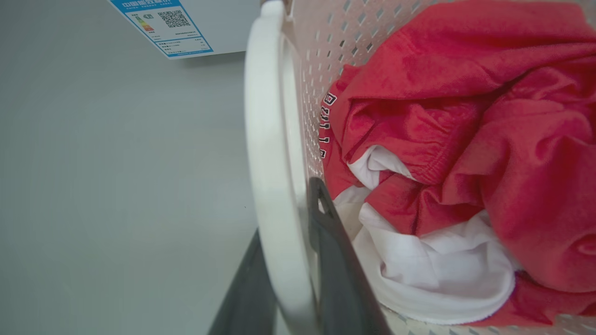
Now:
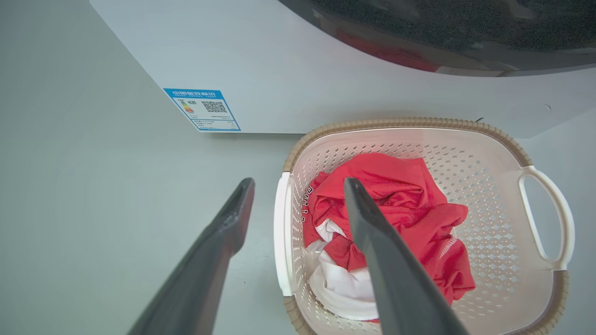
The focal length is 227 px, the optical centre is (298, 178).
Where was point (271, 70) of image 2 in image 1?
out of view
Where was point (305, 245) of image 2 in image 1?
[331, 197]
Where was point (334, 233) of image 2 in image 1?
[383, 173]
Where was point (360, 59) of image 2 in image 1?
out of view
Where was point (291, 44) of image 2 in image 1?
out of view
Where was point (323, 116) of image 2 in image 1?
out of view
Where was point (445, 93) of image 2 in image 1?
out of view
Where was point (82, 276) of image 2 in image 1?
out of view
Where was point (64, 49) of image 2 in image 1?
out of view
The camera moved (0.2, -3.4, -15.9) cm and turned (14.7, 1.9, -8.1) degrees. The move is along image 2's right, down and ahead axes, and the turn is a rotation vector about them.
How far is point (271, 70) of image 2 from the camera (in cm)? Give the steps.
Same point in image 1: out of view, so can't triangulate
Depth: about 24.5 cm
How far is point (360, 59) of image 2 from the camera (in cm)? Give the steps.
Same point in image 1: out of view, so can't triangulate
Depth: about 22.3 cm
